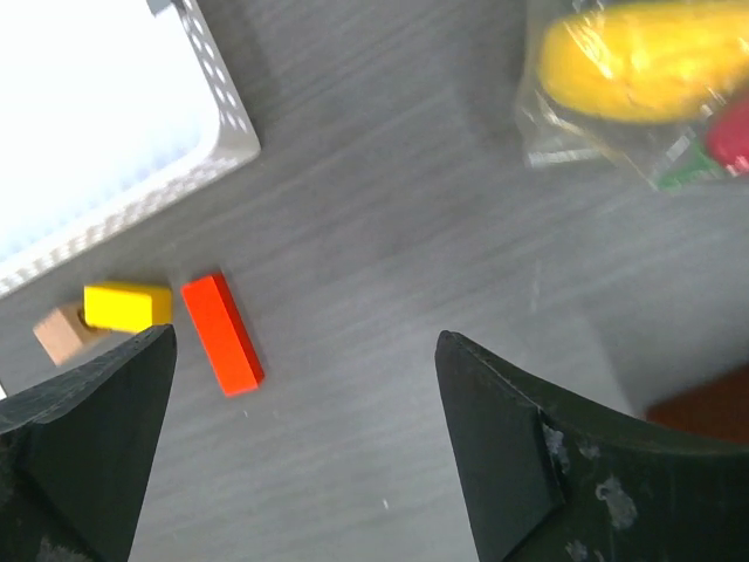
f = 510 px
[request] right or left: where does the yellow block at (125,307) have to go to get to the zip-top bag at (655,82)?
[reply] right
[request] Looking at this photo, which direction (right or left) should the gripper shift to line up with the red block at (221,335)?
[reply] left
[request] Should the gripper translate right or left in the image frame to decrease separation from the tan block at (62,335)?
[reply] left
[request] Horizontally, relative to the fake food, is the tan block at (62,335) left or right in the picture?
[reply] left
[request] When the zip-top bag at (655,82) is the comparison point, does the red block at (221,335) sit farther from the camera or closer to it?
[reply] farther
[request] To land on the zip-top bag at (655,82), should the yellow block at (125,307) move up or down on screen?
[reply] up
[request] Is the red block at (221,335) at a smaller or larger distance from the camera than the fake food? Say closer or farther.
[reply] farther
